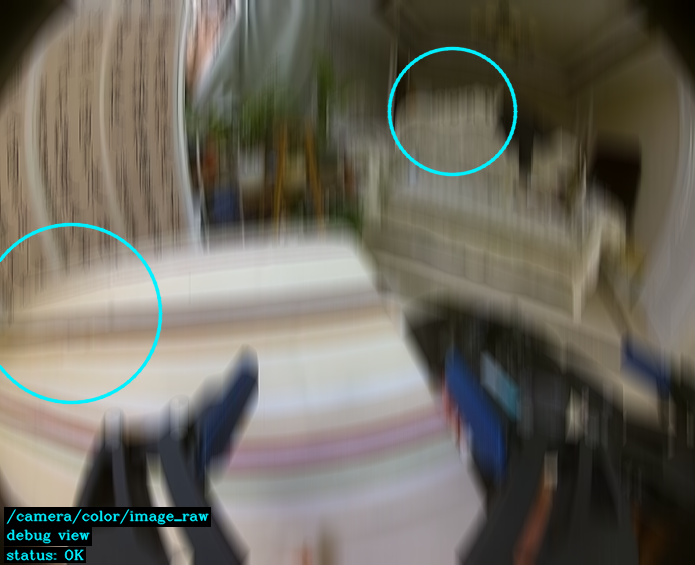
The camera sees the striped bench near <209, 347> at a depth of 22.0 cm.
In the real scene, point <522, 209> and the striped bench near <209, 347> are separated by 161.6 cm, point to point.
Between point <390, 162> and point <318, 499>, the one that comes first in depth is point <318, 499>.
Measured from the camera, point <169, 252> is 36.5 cm away.
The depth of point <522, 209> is 125.4 cm.
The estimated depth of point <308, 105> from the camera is 142.3 cm.
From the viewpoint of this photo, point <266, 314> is 26.3 cm away.
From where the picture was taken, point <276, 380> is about 20.0 cm away.
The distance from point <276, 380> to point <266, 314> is 8.4 cm.
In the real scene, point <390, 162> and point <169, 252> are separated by 146.5 cm, point to point.
